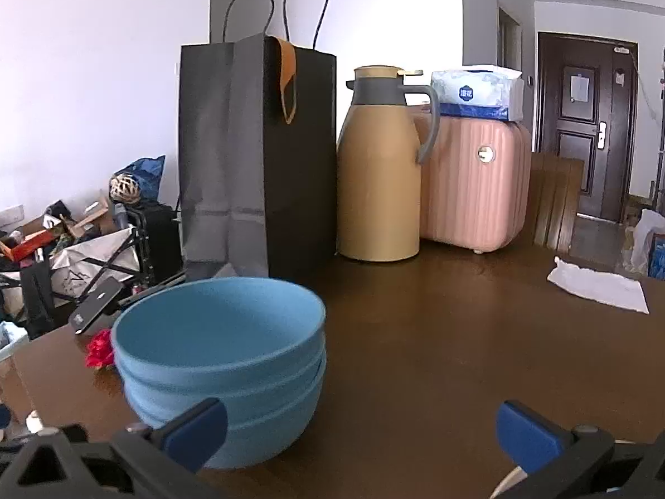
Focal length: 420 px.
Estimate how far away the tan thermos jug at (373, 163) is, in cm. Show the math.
Real span ≈ 13.4 cm
Opposite edges: (337, 158), (420, 170)
Span in the image = sqrt((420 - 337)^2 + (170 - 158)^2) = 84 px
Depth = focal length * real span / span in the image = 420 * 13.4 / 84 = 67.0 cm
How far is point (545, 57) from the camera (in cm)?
397.0
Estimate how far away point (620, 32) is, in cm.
328.2
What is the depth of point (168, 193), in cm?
245.3
